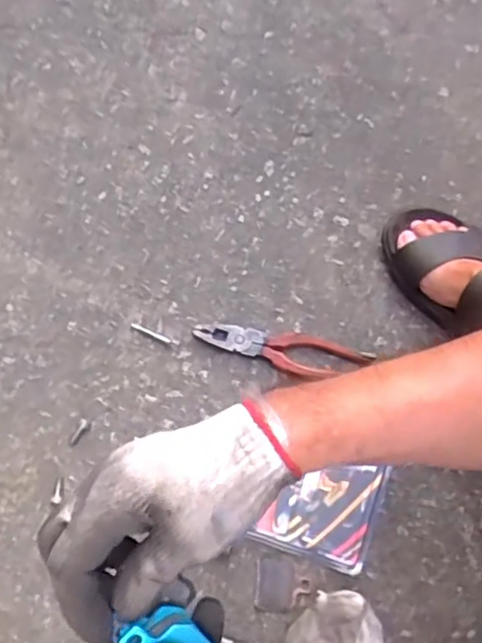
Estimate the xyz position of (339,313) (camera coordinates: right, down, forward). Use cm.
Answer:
(11.3, -0.9, 72.4)

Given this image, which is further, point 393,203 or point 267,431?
point 393,203

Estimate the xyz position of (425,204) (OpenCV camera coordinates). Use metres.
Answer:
(0.220, -0.139, 0.755)

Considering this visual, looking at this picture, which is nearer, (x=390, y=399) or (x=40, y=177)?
(x=390, y=399)

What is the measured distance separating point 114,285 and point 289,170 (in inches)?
10.00

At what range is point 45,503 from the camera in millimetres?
668

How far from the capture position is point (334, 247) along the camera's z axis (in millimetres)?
756

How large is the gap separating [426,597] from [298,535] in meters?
0.142

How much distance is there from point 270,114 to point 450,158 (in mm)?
231

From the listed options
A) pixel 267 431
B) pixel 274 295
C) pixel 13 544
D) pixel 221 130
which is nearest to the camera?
pixel 267 431

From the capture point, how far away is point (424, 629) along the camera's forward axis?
0.607 meters

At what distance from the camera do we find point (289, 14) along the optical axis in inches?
34.51

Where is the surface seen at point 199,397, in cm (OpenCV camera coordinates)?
(-4.4, 8.3, 69.8)

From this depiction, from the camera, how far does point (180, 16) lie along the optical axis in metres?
0.879

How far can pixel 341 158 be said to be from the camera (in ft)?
2.611

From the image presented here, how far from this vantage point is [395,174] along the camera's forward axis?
785 mm

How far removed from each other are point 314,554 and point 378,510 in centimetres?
7.9

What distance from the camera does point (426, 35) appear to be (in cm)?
86.4

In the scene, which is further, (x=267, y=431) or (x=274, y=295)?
(x=274, y=295)

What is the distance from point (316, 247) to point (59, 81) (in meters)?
0.399

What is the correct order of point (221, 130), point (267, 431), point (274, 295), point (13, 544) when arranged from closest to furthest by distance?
point (267, 431), point (13, 544), point (274, 295), point (221, 130)

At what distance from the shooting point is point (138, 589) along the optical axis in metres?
0.328

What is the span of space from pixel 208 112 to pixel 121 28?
169 mm
